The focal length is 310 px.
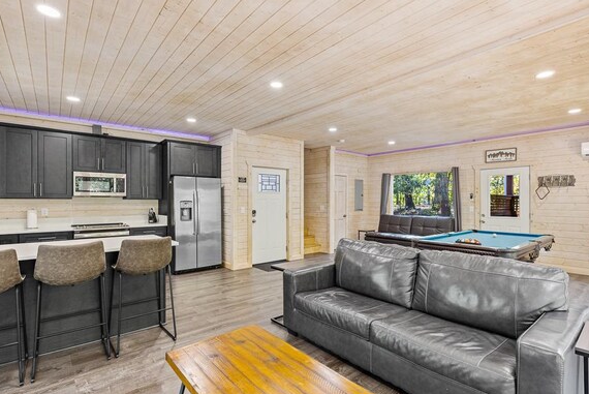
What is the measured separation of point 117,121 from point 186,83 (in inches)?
96.4

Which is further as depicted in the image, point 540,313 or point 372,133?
point 372,133

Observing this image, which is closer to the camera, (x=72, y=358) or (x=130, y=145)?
(x=72, y=358)

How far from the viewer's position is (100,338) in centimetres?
295

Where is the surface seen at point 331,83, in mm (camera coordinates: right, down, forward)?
(428, -1315, 3645)

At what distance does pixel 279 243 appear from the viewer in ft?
21.8

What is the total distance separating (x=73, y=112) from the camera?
4.78m

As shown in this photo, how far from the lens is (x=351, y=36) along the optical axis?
8.61 ft

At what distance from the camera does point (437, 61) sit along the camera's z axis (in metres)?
3.09

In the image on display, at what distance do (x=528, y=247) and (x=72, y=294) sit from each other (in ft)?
16.5

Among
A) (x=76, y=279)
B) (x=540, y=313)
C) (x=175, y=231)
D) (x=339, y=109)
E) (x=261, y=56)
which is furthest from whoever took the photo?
(x=175, y=231)

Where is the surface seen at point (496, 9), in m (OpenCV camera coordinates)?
(1.44, -1.33, 2.24)

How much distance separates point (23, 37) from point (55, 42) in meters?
0.22

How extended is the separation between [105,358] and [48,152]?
12.0ft

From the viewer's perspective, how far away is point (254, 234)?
6.27 metres

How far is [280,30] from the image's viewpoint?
8.29ft

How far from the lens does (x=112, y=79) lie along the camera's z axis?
3502mm

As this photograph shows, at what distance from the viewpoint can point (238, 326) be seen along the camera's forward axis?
328 centimetres

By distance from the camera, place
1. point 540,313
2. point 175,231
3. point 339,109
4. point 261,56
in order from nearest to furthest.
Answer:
1. point 540,313
2. point 261,56
3. point 339,109
4. point 175,231

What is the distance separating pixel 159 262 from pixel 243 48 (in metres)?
2.11

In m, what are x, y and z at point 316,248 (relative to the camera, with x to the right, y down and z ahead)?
(0.56, 1.31, 7.85)

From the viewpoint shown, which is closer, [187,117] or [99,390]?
[99,390]

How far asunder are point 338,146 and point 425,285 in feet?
18.2
